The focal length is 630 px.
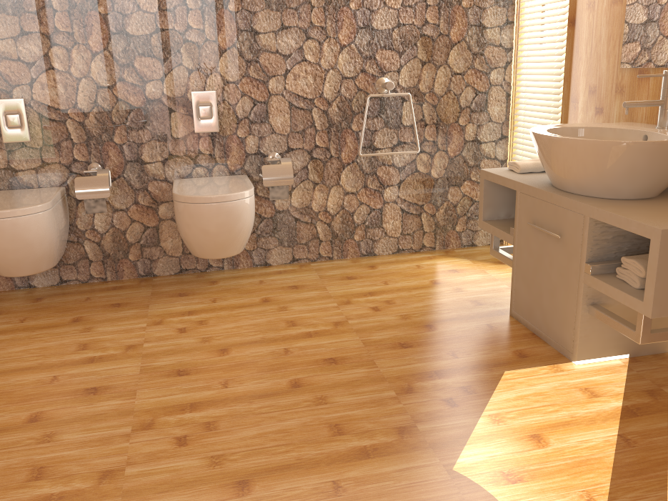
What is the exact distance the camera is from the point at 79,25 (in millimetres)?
2888

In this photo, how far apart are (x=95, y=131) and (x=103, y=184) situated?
0.28m

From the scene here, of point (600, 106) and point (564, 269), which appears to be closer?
point (564, 269)

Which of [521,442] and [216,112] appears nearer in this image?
[521,442]

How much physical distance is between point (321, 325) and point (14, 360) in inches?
46.8

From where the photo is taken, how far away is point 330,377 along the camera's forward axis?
2.19 meters

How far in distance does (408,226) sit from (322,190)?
1.76ft

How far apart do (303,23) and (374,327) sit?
1553 mm

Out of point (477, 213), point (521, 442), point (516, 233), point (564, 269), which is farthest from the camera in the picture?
point (477, 213)

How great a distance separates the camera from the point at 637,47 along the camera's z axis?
2.50 m

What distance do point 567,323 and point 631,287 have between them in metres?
0.33

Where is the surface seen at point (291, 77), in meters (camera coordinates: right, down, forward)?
(-0.21, -0.86, 3.16)

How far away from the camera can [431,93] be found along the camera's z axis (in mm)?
3348

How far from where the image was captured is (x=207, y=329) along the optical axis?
103 inches

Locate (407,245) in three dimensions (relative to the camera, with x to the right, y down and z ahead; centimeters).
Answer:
(41, -3, 355)

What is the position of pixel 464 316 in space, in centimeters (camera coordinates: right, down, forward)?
(55, 28, 268)

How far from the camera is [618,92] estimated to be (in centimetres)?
264

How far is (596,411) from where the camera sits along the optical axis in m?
1.94

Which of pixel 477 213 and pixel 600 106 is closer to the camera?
pixel 600 106

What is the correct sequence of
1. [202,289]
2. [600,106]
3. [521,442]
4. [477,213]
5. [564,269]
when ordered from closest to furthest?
[521,442] < [564,269] < [600,106] < [202,289] < [477,213]

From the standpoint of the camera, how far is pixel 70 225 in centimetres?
311

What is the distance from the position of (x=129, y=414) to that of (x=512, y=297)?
5.14ft

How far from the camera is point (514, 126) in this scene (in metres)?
3.48
